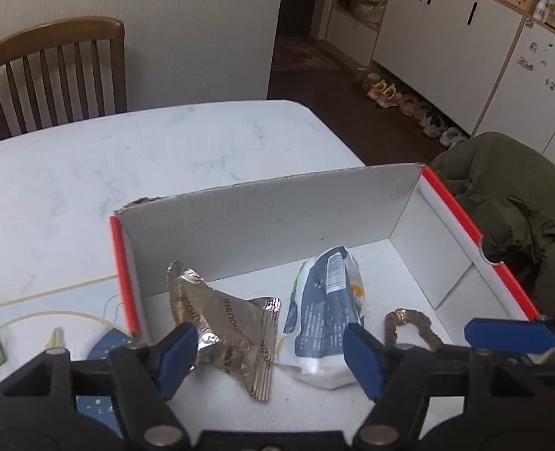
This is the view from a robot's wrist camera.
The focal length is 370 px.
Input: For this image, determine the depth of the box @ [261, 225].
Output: ~30.9 centimeters
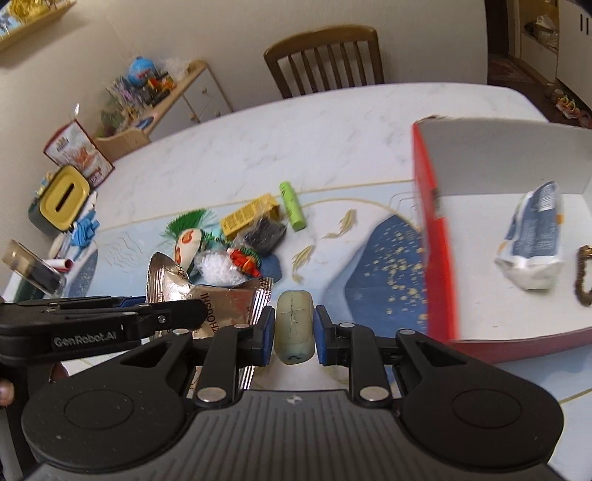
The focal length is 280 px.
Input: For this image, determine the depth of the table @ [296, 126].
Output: ~48.7 centimeters
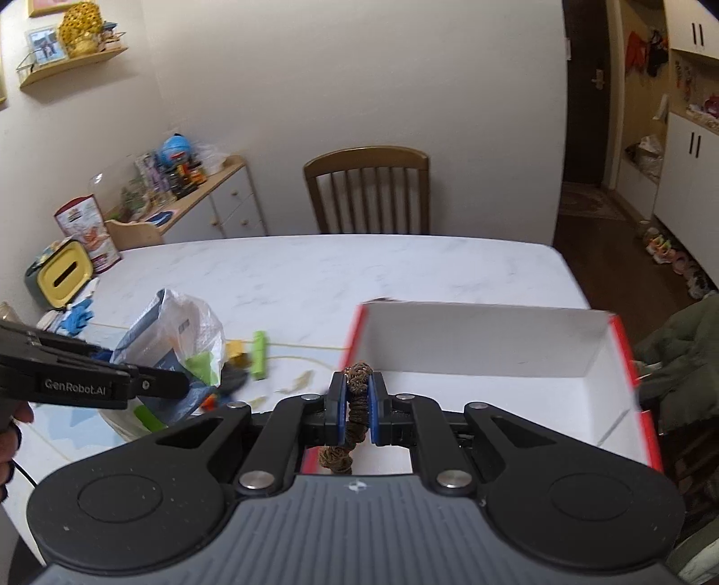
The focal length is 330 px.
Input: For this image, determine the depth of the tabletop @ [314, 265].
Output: ~62.2 centimeters
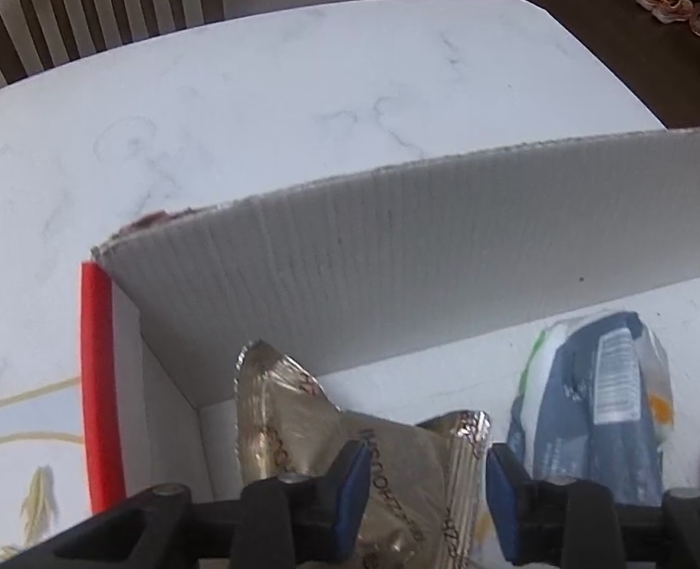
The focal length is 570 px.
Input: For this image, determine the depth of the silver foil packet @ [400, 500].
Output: ~19.1 centimeters
